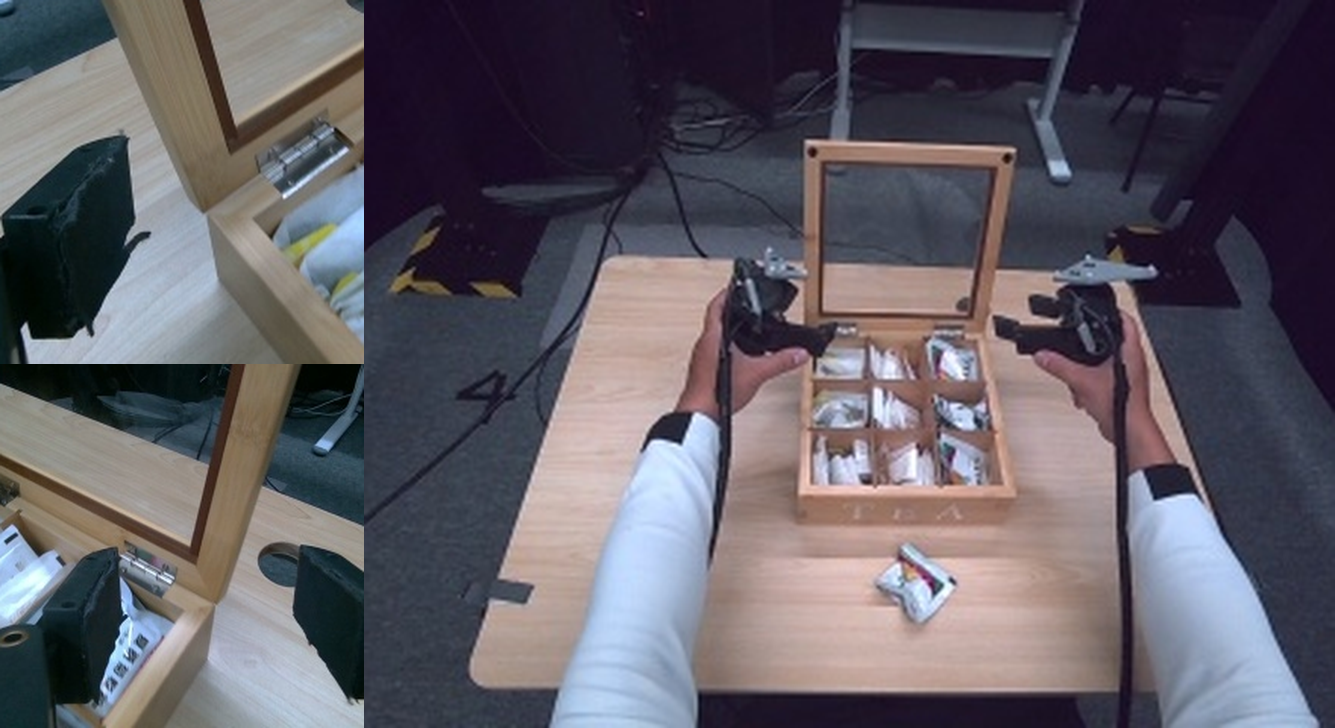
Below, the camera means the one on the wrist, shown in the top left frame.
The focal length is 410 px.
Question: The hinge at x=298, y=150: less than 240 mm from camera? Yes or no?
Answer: yes

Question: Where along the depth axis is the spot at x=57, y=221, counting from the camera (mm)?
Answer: The spot at x=57, y=221 sits about 76 mm away.

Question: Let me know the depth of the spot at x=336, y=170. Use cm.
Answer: Close to 16.7 cm.

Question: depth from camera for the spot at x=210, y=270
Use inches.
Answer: I'd say 8.5 in.

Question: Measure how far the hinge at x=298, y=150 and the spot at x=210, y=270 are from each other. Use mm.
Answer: Close to 88 mm.

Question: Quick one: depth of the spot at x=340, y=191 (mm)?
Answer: Its depth is about 171 mm.

